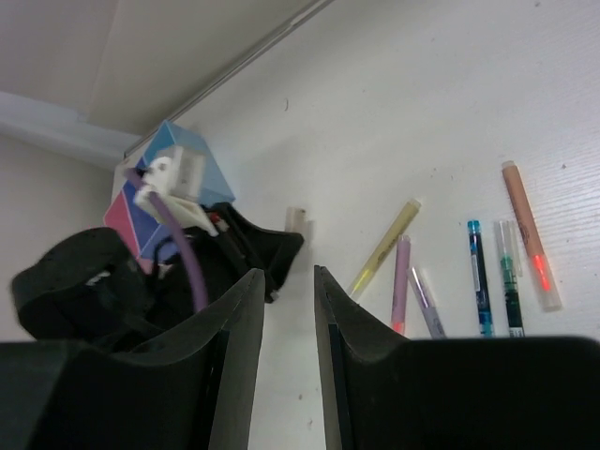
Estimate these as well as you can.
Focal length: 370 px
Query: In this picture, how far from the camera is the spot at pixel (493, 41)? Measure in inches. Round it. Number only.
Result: 13
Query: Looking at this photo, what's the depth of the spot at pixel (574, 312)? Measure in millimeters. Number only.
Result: 257
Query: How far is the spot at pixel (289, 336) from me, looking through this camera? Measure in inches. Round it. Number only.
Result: 16
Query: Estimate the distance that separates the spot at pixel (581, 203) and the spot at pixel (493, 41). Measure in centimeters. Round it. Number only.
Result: 17
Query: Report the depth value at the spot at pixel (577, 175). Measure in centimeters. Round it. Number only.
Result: 27
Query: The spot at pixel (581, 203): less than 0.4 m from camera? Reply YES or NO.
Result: YES
